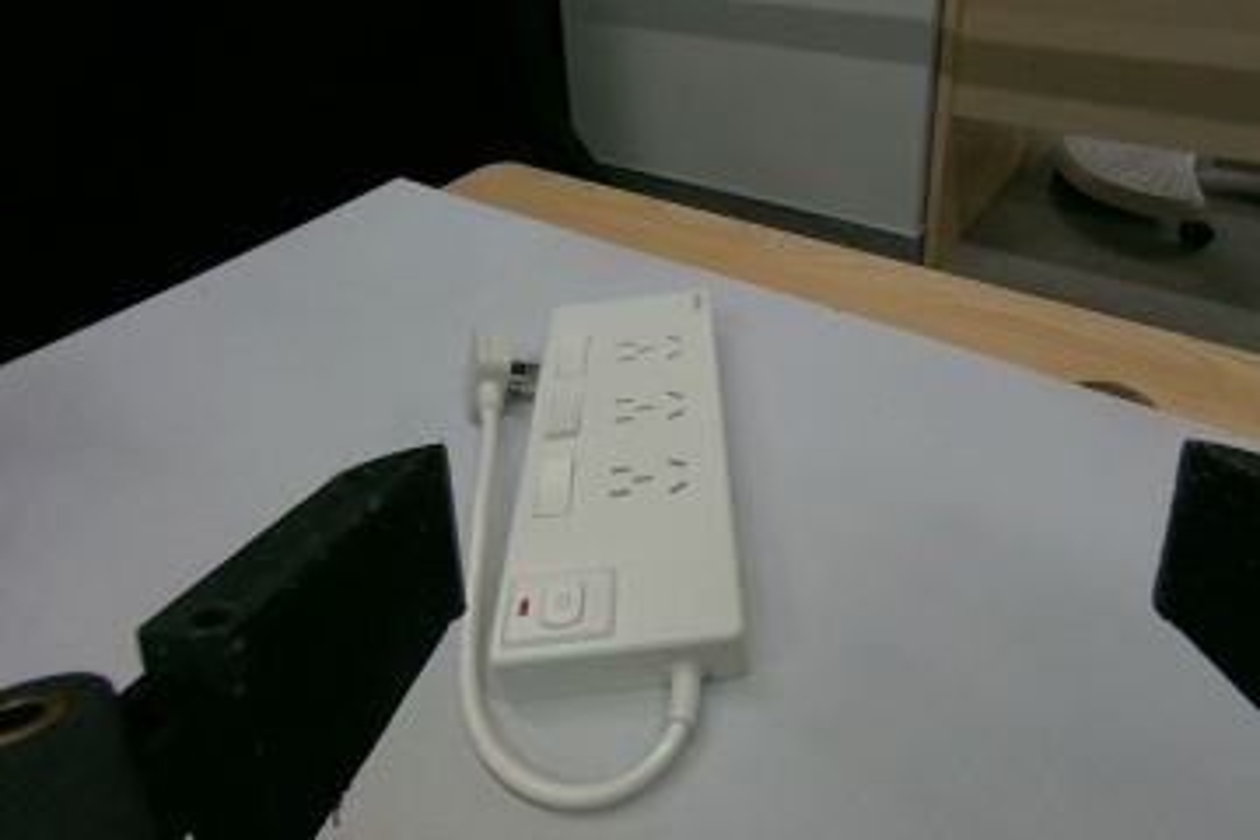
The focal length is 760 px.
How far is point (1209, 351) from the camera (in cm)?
41.1
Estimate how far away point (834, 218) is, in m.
1.632
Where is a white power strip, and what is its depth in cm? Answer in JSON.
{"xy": [621, 593], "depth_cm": 26.5}
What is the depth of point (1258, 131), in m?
1.187
